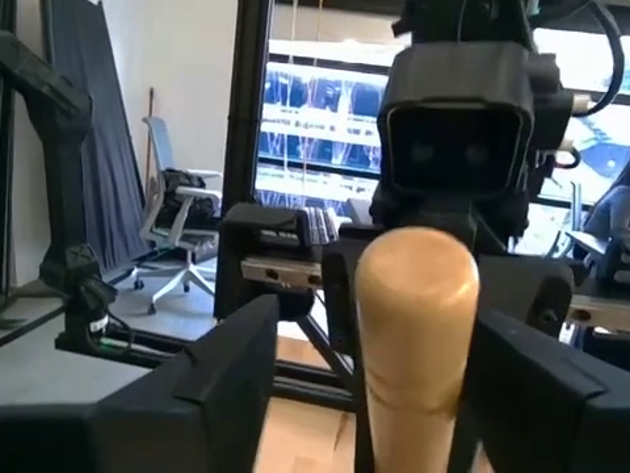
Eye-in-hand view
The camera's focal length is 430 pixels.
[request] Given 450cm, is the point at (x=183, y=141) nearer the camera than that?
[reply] Yes.
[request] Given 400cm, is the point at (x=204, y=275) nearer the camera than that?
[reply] Yes.
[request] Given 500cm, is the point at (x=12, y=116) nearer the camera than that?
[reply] Yes.
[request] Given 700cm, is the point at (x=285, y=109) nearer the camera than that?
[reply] Yes.
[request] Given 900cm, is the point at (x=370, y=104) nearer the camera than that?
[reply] Yes.
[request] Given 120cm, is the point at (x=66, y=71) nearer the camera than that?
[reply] No.
